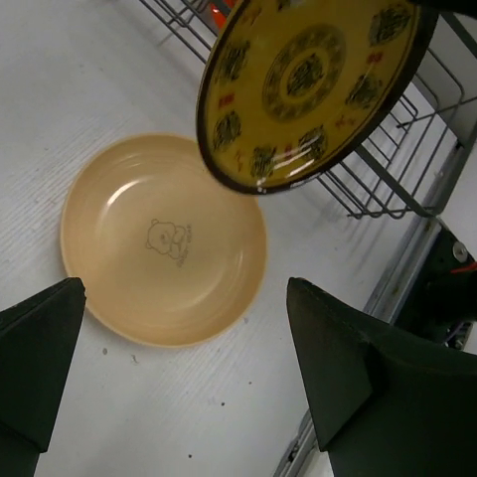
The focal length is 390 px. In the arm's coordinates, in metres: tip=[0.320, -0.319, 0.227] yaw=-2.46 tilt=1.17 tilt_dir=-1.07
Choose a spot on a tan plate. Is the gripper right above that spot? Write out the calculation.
Tan plate: at (165, 245)
Spot straight below the gripper: (102, 315)
Offset right in the image: about 0.058 m
Offset up in the image: about 0.067 m
Image right, in the arm's axes = (cos(yaw), sin(yaw)) = (cos(-2.46), sin(-2.46)) = (-0.777, -0.630)
Image up, in the arm's axes = (-sin(yaw), cos(yaw)) = (0.630, -0.777)
Move = offset right * image right + offset up * image up = 0.058 * (-0.777, -0.630) + 0.067 * (0.630, -0.777) = (-0.003, -0.089) m
Target = tip + move = (0.320, -0.319) + (-0.003, -0.089) = (0.317, -0.408) m
Length of the move = sqrt((-0.003)^2 + (-0.089)^2) = 0.089 m
Lined up (within 0.02 m)? 0.089 >= 0.02, so no
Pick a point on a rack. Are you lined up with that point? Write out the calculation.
Rack: at (386, 179)
Spot straight below the gripper: (102, 315)
Offset right in the image: about 0.236 m
Offset up in the image: about 0.121 m
Image right, in the arm's axes = (cos(yaw), sin(yaw)) = (cos(-2.46), sin(-2.46)) = (-0.777, -0.630)
Image up, in the arm's axes = (-sin(yaw), cos(yaw)) = (0.630, -0.777)
Move = offset right * image right + offset up * image up = 0.236 * (-0.777, -0.630) + 0.121 * (0.630, -0.777) = (-0.107, -0.243) m
Target = tip + move = (0.320, -0.319) + (-0.107, -0.243) = (0.213, -0.562) m
Length of the move = sqrt((-0.107)^2 + (-0.243)^2) = 0.266 m
Lined up (within 0.02 m)? 0.266 >= 0.02, so no
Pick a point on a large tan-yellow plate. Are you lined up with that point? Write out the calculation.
Large tan-yellow plate: at (304, 77)
Spot straight below the gripper: (102, 315)
Offset right in the image: about 0.074 m
Offset up in the image: about 0.120 m
Image right, in the arm's axes = (cos(yaw), sin(yaw)) = (cos(-2.46), sin(-2.46)) = (-0.777, -0.630)
Image up, in the arm's axes = (-sin(yaw), cos(yaw)) = (0.630, -0.777)
Move = offset right * image right + offset up * image up = 0.074 * (-0.777, -0.630) + 0.120 * (0.630, -0.777) = (0.018, -0.140) m
Target = tip + move = (0.320, -0.319) + (0.018, -0.140) = (0.338, -0.459) m
Length of the move = sqrt(0.018^2 + (-0.140)^2) = 0.141 m
Lined up (within 0.02 m)? 0.141 >= 0.02, so no
